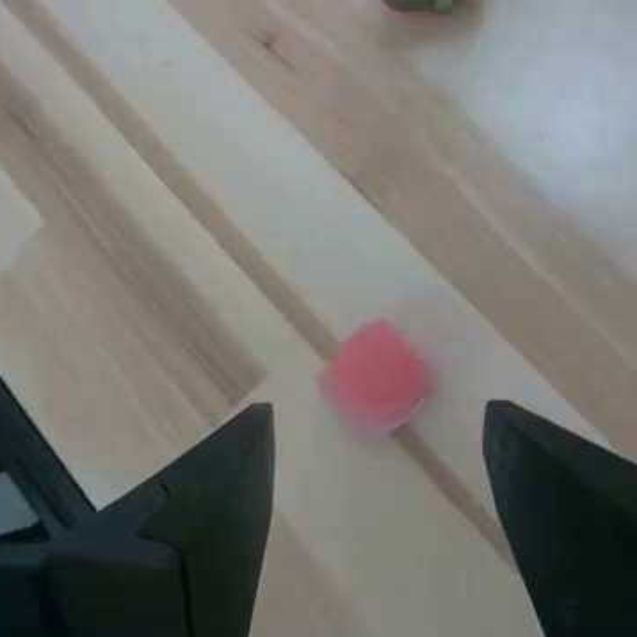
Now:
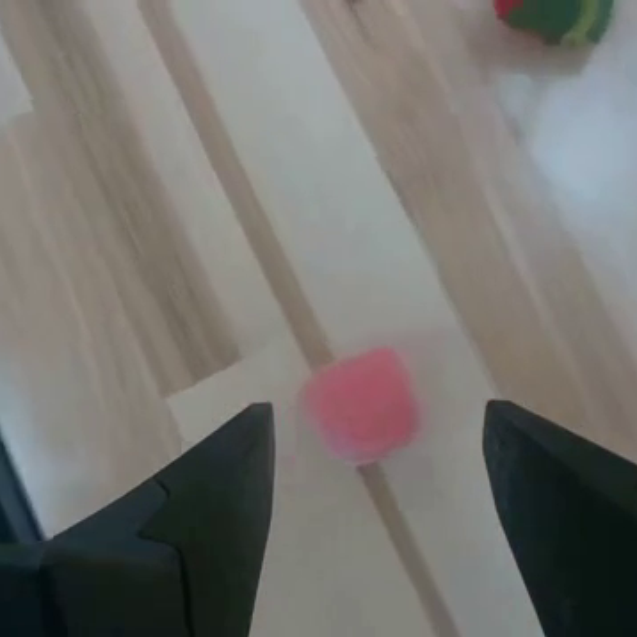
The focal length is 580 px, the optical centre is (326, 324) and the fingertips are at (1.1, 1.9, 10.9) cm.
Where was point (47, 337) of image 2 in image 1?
[104, 406]
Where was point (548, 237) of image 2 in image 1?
[505, 181]
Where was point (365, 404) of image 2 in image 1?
[376, 373]
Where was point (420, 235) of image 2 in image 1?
[387, 216]
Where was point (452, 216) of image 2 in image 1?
[411, 190]
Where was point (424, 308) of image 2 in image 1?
[409, 276]
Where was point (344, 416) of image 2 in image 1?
[359, 388]
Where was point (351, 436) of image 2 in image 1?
[371, 404]
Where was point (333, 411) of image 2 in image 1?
[349, 387]
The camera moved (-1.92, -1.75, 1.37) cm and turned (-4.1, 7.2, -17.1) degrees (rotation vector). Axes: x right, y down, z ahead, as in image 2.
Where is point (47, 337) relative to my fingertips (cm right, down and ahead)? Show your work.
Match in image 1: (104, 406)
Lens distortion: small
Without the rotation = (104, 406) rotated by (4.1, -7.2, 17.1) degrees = (8, 284)
Shift in y = 284 - 337 = -53 px
Pixels from centre = 284 - 324 = -40 px
Depth = (focal length · move down - pixels from centre · move ahead) / shift = (580 · (-1.75) - (-40) · 1.37) / (-53) = (-1015 - (-54.8)) / (-53) = -960.2 / (-53) = 18.1 cm
Right of the camera = (x - centre x) · depth / focal length = (47 - 326) · 18.1 / 580 = -8.7 cm
Down from the camera = (y - centre y) · depth / focal length = (337 - 324) · 18.1 / 580 = 0.4 cm
From the fingertips = (right, down, depth) - fingertips = (-8.7, 0.4, 18.1) - (1.1, 1.9, 10.9) = (-9.8, -1.5, 7.2) cm
Would the fingertips close on that exact spot? no
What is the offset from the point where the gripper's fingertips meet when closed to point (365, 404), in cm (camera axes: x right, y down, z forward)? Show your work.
Match in image 1: (376, 373)
Lens distortion: small
Without the rotation = (376, 373) rotated by (4.1, -7.2, 17.1) degrees = (294, 334)
Shift in x = 294 - 365 = -71 px
Pixels from centre = 294 - 326 = -32 px
Depth = (focal length · move right - pixels from centre · move ahead) / shift = (580 · (-1.92) - (-32) · 1.37) / (-71) = (-1113.6 - (-43.84)) / (-71) = -1069.76 / (-71) = 15.1 cm
Right of the camera = (x - centre x) · depth / focal length = (365 - 326) · 15.1 / 580 = 1.0 cm
Down from the camera = (y - centre y) · depth / focal length = (404 - 324) · 15.1 / 580 = 2.1 cm
From the fingertips = (right, down, depth) - fingertips = (1.0, 2.1, 15.1) - (1.1, 1.9, 10.9) = (-0.1, 0.2, 4.2) cm
Would the fingertips close on that exact spot? no
